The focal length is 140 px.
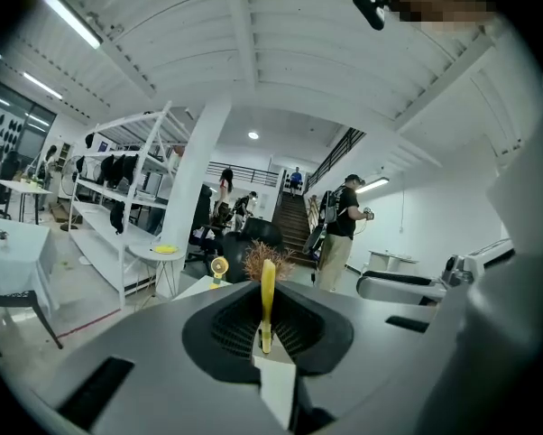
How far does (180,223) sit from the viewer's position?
4.161 ft

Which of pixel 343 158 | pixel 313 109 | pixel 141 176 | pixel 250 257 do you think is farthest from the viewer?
pixel 141 176

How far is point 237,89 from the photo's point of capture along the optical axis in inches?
53.65

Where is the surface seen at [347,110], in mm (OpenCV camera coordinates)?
(1001, -1372, 1359)

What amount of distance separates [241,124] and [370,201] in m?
6.319

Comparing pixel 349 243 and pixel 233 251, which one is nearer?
pixel 233 251

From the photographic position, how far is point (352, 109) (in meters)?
1.346

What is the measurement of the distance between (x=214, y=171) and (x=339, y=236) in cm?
733.5

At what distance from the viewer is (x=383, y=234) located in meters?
2.738

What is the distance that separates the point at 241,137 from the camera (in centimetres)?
654.5

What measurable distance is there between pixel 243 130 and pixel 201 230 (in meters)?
6.282

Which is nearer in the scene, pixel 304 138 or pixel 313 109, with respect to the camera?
pixel 313 109

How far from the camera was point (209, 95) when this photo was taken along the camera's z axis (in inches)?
55.03

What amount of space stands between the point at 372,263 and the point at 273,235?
2562mm

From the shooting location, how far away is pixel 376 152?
2115 mm

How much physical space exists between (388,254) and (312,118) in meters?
5.551

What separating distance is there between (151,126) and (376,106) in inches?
107.45

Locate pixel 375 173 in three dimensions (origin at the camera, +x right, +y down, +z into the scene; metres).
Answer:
(2.538, -1.042, 2.784)

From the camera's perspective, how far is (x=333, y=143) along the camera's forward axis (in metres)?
5.968

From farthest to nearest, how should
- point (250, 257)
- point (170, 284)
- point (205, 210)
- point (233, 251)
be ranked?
1. point (205, 210)
2. point (170, 284)
3. point (233, 251)
4. point (250, 257)

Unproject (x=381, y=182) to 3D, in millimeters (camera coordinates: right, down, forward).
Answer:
(2366, -723, 2427)

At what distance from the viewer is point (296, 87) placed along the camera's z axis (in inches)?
52.17

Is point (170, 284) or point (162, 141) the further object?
point (162, 141)
